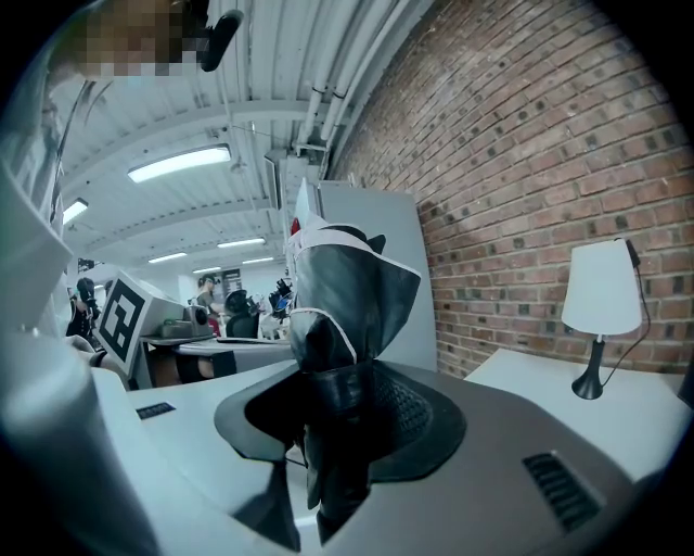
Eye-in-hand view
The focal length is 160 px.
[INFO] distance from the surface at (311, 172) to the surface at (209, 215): 2.10m
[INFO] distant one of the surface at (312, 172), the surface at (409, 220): the surface at (312, 172)
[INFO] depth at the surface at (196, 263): 3.42m
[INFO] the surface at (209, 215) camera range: 2.36m
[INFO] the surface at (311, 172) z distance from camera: 1.83m
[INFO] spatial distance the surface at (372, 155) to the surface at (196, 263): 4.75m
